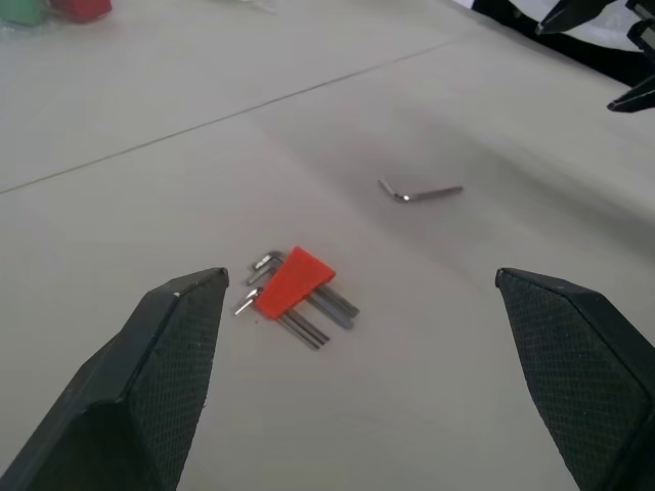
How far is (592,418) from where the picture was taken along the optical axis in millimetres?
68

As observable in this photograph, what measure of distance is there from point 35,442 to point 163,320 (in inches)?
0.92

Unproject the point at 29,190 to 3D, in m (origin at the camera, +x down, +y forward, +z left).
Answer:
(-0.036, 0.252, 0.191)

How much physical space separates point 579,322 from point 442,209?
24.7cm

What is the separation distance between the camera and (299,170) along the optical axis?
0.31 metres

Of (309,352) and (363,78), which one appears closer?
(309,352)

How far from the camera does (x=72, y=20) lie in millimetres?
405

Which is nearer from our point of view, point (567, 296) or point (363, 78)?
point (567, 296)

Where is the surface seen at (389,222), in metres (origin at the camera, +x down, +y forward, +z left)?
(-0.018, 0.289, -0.042)

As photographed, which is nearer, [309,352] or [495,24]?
[309,352]

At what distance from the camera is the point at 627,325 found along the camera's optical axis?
69mm

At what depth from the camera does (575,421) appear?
0.07 meters

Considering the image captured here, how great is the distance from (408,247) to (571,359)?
203 millimetres

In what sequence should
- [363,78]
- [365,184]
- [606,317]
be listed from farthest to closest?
[363,78]
[365,184]
[606,317]

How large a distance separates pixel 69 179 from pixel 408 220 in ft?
0.77

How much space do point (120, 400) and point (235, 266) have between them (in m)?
0.19

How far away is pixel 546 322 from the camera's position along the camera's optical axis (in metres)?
0.08

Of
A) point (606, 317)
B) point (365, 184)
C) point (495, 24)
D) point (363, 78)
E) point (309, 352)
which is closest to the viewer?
point (606, 317)

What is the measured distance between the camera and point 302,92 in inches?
15.55

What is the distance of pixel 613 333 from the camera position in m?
0.07

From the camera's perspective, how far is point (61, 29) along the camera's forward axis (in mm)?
397

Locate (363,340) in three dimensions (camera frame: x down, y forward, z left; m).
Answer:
(0.051, 0.222, -0.018)

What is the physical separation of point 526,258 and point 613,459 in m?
0.25
